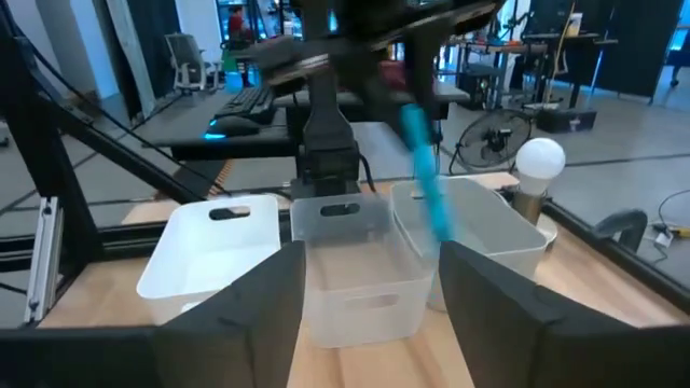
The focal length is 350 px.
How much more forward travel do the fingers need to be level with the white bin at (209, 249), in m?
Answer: 0.344
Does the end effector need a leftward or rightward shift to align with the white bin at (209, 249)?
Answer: left
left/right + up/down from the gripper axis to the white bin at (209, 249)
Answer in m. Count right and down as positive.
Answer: -0.200, 0.190
